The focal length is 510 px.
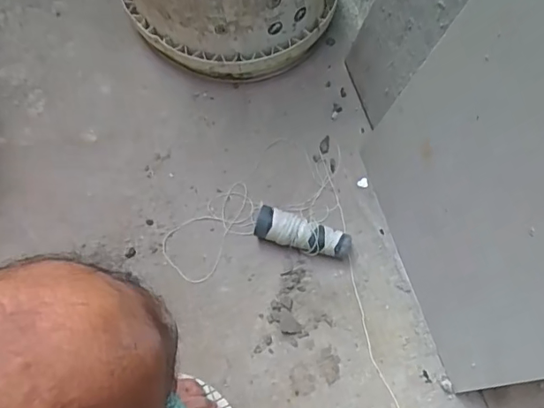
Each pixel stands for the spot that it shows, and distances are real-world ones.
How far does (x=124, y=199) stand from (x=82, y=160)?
7.9cm

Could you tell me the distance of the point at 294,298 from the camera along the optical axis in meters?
0.624

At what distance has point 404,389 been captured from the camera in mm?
587

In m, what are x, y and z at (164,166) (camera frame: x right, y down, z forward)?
(-0.145, -0.051, 0.700)

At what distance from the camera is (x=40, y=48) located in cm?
78.1

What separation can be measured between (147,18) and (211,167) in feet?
0.728

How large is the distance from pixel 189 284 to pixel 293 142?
235mm

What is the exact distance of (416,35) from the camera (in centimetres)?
57.0

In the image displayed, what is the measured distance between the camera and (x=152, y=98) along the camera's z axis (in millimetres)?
723

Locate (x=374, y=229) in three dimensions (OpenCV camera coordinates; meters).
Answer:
(0.133, 0.033, 0.654)

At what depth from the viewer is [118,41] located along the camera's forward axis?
0.766 meters

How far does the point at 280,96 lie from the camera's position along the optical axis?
73.2 centimetres

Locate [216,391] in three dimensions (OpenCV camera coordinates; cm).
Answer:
(-6.3, 21.7, 59.2)

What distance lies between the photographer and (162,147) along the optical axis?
0.713m

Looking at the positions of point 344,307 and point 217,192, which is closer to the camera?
point 344,307

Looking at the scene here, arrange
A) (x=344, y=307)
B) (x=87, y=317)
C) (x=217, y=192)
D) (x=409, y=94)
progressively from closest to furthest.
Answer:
1. (x=87, y=317)
2. (x=409, y=94)
3. (x=344, y=307)
4. (x=217, y=192)

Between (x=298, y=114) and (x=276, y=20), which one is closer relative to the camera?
(x=276, y=20)

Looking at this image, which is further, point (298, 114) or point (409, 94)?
point (298, 114)

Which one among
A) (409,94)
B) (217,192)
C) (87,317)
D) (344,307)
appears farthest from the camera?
(217,192)

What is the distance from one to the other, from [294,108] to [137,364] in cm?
58.0

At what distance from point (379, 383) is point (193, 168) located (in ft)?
1.202

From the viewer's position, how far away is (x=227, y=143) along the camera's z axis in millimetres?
711

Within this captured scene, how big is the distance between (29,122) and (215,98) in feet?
0.843
